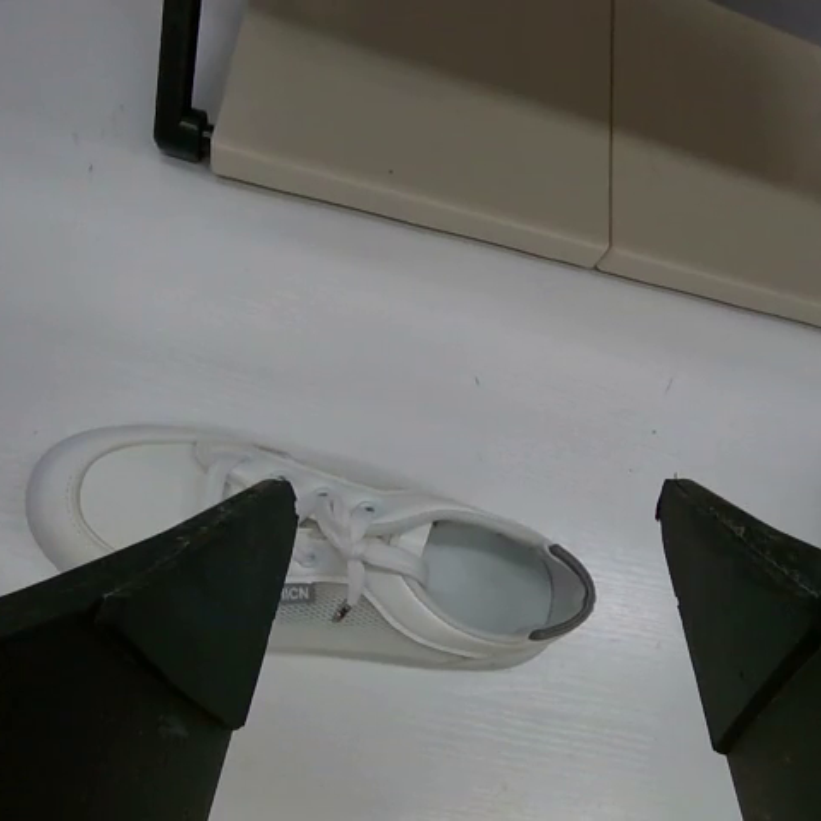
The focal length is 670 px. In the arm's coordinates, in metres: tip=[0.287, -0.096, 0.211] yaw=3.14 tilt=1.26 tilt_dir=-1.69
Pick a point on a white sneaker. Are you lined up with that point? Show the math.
White sneaker: pixel (404, 577)
Where the gripper would land if lowered vertically: (382, 565)
Gap right in the picture ≈ 0.010 m
Gap up in the picture ≈ -0.004 m
Picture right, in the arm's axes = (cos(yaw), sin(yaw)) = (cos(3.14), sin(3.14)) = (-1.000, 0.002)
Picture up, in the arm's axes = (-sin(yaw), cos(yaw)) = (-0.002, -1.000)
Move = gap right × picture right + gap up × picture up = 0.010 × (-1.000, 0.002) + (-0.004) × (-0.002, -1.000) = (-0.010, 0.004) m
Goal = tip + move = (0.287, -0.096) + (-0.010, 0.004) = (0.277, -0.092) m
Length of the move = √((-0.010)² + 0.004²) = 0.011 m
Lined up (within 0.02 m)? 0.011 < 0.02, so yes
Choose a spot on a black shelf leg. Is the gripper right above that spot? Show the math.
Black shelf leg: pixel (183, 129)
Where the gripper would land if lowered vertically: (382, 565)
Gap right in the picture ≈ -0.107 m
Gap up in the picture ≈ 0.223 m
Picture right, in the arm's axes = (cos(yaw), sin(yaw)) = (cos(3.14), sin(3.14)) = (-1.000, 0.002)
Picture up, in the arm's axes = (-sin(yaw), cos(yaw)) = (-0.002, -1.000)
Move = gap right × picture right + gap up × picture up = -0.107 × (-1.000, 0.002) + 0.223 × (-0.002, -1.000) = (0.107, -0.223) m
Goal = tip + move = (0.287, -0.096) + (0.107, -0.223) = (0.394, -0.319) m
Length of the move = √(0.107² + (-0.223)²) = 0.247 m
Lined up (within 0.02 m)? 0.247 ≥ 0.02, so no
